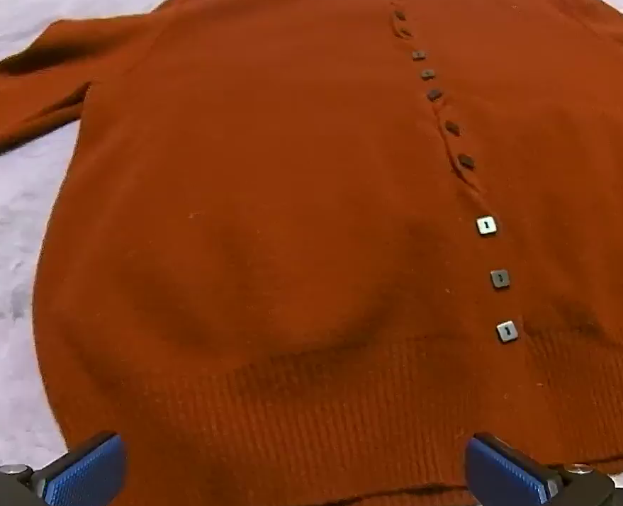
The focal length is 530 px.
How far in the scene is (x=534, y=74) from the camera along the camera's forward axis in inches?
14.96

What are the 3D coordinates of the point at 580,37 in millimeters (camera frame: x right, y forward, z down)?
(255, 429, -211)

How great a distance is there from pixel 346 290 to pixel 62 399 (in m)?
0.154

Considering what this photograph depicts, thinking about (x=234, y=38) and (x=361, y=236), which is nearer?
(x=361, y=236)

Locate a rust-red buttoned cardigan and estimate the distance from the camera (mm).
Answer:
(291, 181), 302 mm

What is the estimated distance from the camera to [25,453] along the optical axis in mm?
233

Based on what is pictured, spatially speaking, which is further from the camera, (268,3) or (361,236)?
(268,3)

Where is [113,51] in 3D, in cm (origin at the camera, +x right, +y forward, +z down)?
(-16.5, 40.9, -17.6)

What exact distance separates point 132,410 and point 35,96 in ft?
0.946

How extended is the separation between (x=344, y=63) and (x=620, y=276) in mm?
245

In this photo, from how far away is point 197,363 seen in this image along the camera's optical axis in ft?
0.820

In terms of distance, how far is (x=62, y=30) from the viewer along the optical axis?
41.4 centimetres

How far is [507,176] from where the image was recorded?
0.308 metres

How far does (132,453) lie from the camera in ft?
0.755

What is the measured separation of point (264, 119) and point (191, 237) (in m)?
0.103

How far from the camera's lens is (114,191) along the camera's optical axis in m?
0.305

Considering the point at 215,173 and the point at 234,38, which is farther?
the point at 234,38

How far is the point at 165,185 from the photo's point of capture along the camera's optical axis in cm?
30.4
